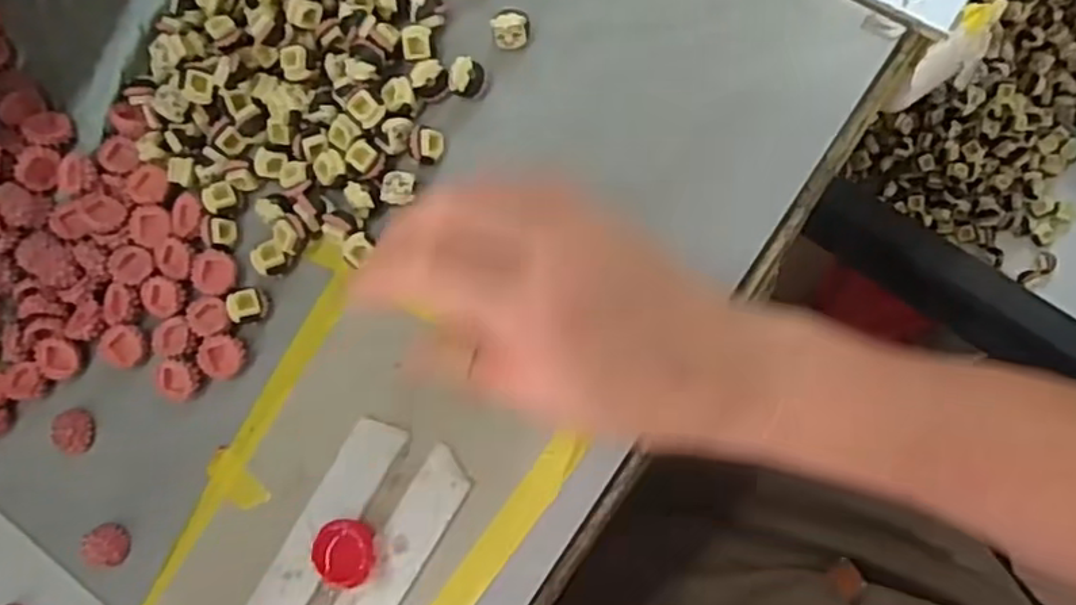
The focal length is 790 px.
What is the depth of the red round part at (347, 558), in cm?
33.5
